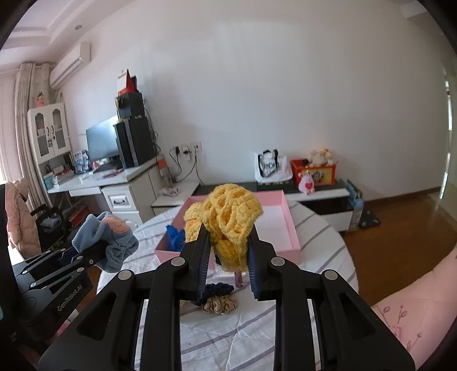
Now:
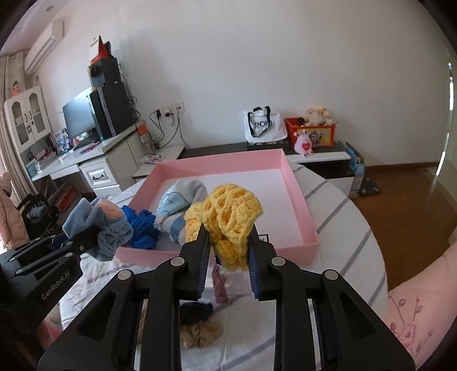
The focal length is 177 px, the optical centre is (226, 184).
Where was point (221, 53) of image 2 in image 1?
[236, 98]
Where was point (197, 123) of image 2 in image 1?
[212, 162]
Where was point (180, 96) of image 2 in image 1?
[198, 136]
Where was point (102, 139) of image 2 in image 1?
[124, 167]
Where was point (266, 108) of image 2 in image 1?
[274, 151]
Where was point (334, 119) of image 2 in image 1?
[334, 159]
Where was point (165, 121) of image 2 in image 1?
[183, 158]
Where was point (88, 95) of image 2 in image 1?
[115, 125]
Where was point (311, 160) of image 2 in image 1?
[313, 198]
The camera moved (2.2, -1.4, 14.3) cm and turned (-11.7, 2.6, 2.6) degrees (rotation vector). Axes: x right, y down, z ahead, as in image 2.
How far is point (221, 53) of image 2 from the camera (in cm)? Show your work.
Match in image 1: (236, 98)
Lens distortion: too large to triangulate
Depth ≈ 99.8 cm
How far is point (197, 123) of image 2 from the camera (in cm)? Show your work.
Match in image 1: (212, 162)
Lens distortion: small
Corrected for the turn = (212, 162) rotated by (11.7, -2.6, -2.6) degrees = (201, 124)
Shift in x = 201 - 197 = 4 px, too small to triangulate
Depth ≈ 133.3 cm
